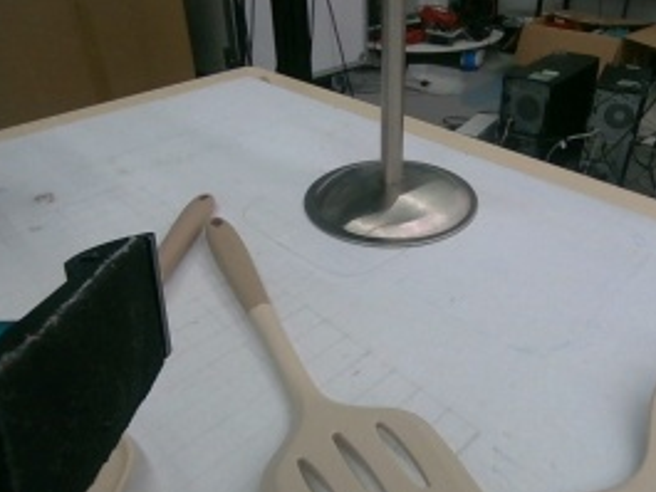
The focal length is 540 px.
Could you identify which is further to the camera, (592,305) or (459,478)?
(592,305)

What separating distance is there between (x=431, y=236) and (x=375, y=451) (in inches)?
8.03

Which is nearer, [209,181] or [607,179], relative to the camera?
[209,181]

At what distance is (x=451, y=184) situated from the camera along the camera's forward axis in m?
0.462

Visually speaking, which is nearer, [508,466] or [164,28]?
[508,466]

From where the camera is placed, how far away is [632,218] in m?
0.412

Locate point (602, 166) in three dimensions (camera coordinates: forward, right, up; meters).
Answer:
(1.659, 0.878, 0.253)

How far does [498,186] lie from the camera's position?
1.536 feet

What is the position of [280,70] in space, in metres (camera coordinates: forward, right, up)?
(1.582, -0.136, 0.518)

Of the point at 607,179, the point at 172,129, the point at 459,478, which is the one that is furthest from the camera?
the point at 607,179

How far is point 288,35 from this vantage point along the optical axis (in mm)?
1505

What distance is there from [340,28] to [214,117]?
202.1cm

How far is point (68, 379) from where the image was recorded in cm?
6.8

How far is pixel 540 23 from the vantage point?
8.157 ft

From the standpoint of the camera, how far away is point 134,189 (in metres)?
0.504

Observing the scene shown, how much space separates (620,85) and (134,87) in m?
1.635

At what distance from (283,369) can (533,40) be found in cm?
260.5

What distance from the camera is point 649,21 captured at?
258.2 centimetres

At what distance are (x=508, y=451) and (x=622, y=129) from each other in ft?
5.335

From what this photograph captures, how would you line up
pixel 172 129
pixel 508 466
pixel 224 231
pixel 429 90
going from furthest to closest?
1. pixel 429 90
2. pixel 172 129
3. pixel 224 231
4. pixel 508 466

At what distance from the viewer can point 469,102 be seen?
8.010ft

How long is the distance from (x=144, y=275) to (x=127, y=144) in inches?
21.75

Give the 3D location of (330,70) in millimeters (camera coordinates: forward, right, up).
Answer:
(2543, 15, 838)
